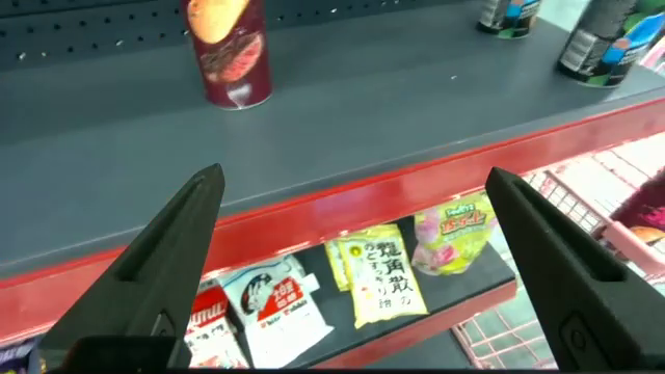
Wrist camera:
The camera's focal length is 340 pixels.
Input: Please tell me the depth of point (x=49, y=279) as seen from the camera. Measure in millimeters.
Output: 215 mm
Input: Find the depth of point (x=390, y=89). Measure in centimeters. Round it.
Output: 35 cm
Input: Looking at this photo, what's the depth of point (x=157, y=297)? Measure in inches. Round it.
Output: 3 in
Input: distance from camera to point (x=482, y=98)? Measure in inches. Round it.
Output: 13 in
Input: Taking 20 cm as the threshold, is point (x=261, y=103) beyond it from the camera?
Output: yes
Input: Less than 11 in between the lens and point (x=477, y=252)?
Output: no
